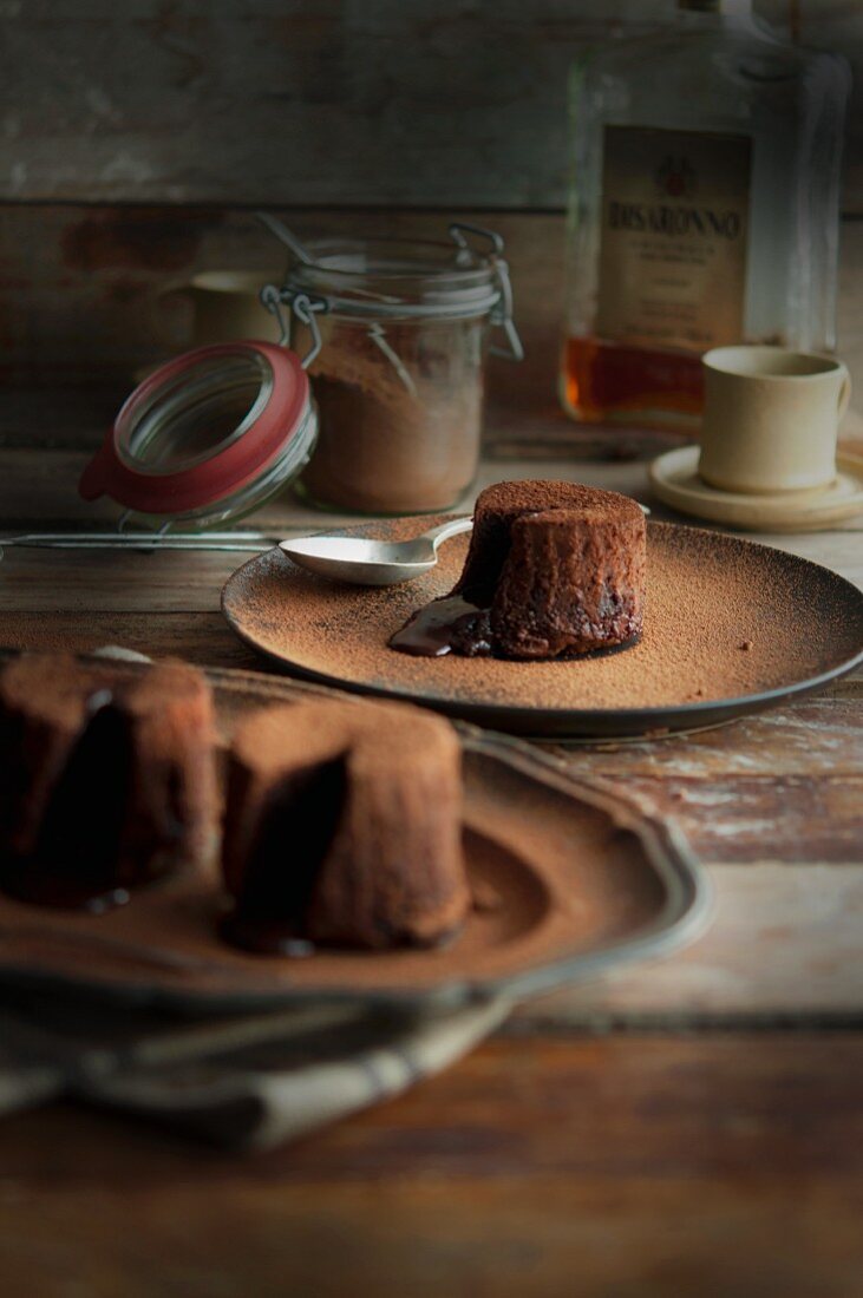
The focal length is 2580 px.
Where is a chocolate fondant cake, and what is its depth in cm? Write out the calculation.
Pixel: (541, 575)
Edges: (396, 648), (642, 526)
Size in pixels = √((642 - 396)² + (648 - 526)²) = 275 px
Real size ≈ 9.9 cm
Depth = focal length · real size / size in pixels = 2580 · 9.9 / 275 = 92.9 cm
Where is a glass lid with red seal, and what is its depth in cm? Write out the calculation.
Pixel: (210, 431)
Edges: (86, 498), (316, 348)
Size in pixels = √((316 - 86)² + (498 - 348)²) = 275 px
Real size ≈ 11.1 cm
Depth = focal length · real size / size in pixels = 2580 · 11.1 / 275 = 104.1 cm
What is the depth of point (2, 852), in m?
0.755
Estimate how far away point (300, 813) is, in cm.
73.3
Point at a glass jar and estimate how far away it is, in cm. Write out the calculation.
Pixel: (400, 366)
Edges: (379, 511), (416, 242)
Size in pixels = √((416 - 379)² + (511 - 242)²) = 272 px
Real size ≈ 11.6 cm
Depth = focal length · real size / size in pixels = 2580 · 11.6 / 272 = 110.0 cm
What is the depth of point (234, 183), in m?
1.306
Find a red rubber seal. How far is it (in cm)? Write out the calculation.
Pixel: (221, 463)
Edges: (86, 498), (306, 379)
Size in pixels = √((306 - 86)² + (498 - 379)²) = 250 px
Real size ≈ 9.9 cm
Depth = focal length · real size / size in pixels = 2580 · 9.9 / 250 = 102.2 cm
